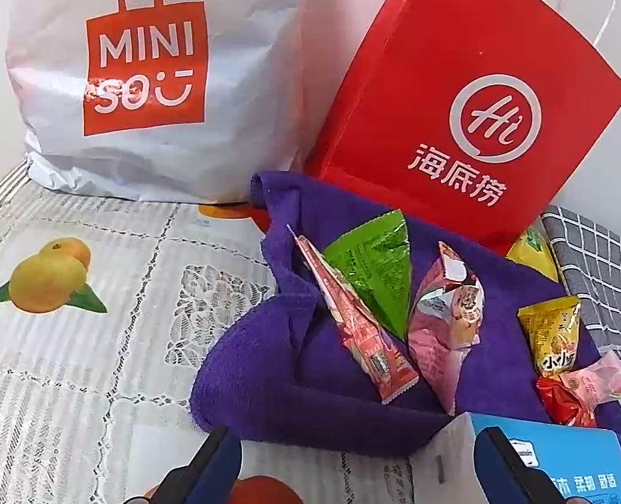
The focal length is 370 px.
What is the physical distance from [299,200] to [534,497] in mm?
250

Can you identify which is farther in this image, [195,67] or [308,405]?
[195,67]

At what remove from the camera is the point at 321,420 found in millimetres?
158

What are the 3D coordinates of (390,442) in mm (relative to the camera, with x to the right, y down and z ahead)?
(40, 96, 168)

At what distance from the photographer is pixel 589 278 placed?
0.389 m

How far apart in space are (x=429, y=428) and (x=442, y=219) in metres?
0.223

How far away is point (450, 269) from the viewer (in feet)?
0.717

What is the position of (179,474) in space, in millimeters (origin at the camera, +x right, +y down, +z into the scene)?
(-35, 53, 77)

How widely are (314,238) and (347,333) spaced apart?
100 millimetres

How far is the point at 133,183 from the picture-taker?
0.879ft

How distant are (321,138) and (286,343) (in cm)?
24.9

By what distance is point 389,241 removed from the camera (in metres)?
0.233

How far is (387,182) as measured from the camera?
32.1 cm

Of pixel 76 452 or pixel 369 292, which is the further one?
pixel 369 292

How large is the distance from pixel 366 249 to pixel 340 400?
0.353 feet

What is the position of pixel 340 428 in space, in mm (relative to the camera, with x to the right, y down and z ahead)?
(13, 83, 161)

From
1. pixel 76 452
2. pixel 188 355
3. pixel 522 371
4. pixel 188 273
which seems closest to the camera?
pixel 76 452

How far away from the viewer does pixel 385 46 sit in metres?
0.244

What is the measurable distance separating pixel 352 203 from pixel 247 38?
0.166m

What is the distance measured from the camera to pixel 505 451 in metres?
0.079

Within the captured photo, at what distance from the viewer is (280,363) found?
0.533 ft

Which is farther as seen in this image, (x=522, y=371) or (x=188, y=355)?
(x=522, y=371)

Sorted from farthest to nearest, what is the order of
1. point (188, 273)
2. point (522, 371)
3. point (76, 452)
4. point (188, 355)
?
1. point (522, 371)
2. point (188, 273)
3. point (188, 355)
4. point (76, 452)
